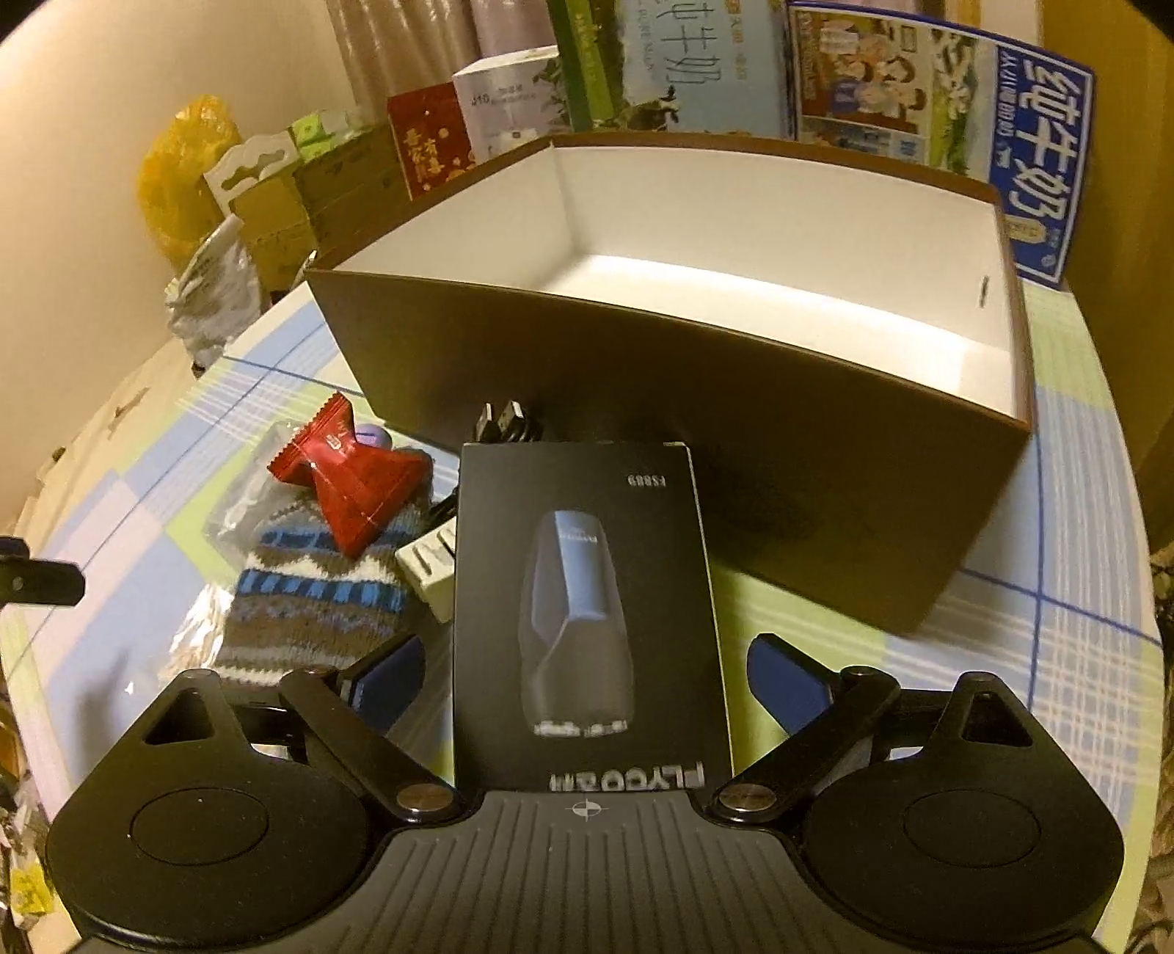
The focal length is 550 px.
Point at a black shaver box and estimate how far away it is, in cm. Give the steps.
Position in the image: (587, 624)
Edge pixels: (454, 621), (715, 621)
Size in pixels = 715 - 454 = 261 px
Actual size ~ 7.8 cm
Distance = focal length * actual size / size in pixels = 550 * 7.8 / 261 = 16.4 cm
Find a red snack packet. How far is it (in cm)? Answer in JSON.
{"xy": [352, 478], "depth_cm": 21.7}
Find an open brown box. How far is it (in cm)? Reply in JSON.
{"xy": [660, 366], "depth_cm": 17.3}
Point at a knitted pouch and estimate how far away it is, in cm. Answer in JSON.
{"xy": [316, 595], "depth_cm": 20.2}
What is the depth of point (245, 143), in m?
1.077
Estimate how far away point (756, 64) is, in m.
0.333
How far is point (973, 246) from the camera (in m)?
0.255
